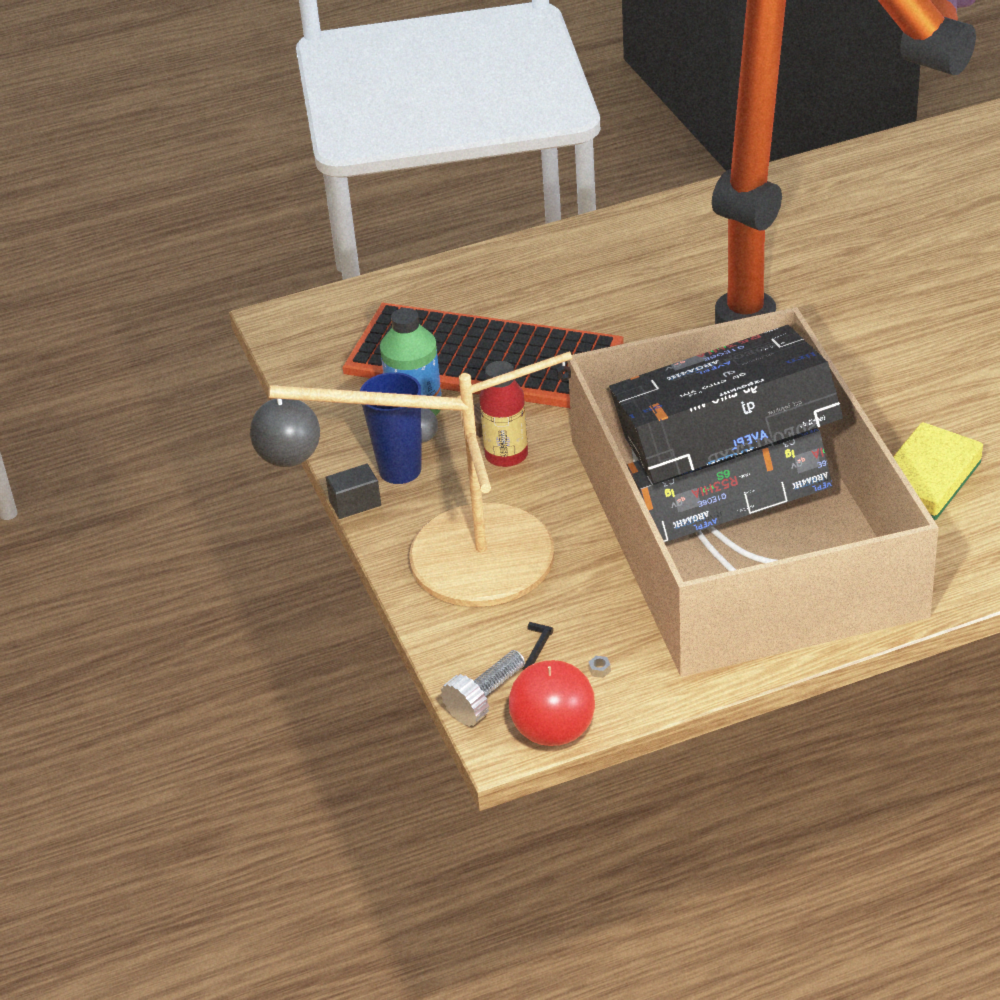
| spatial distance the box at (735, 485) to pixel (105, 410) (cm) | 164 |
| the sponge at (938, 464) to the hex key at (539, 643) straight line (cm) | 48 |
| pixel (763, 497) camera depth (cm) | 219 |
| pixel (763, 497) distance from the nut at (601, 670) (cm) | 26 |
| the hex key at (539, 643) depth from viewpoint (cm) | 212 |
